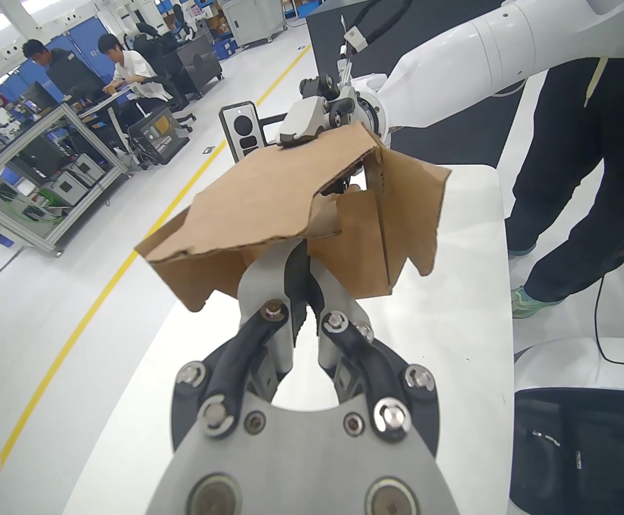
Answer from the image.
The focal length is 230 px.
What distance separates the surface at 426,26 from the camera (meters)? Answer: 0.671 meters
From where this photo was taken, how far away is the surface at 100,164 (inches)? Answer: 96.5 inches
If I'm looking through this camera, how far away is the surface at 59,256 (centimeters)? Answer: 212.8 centimeters
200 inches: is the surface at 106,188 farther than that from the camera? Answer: no
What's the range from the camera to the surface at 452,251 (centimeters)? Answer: 38.7 centimeters
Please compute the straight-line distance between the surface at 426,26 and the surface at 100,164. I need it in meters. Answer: 3.214 meters
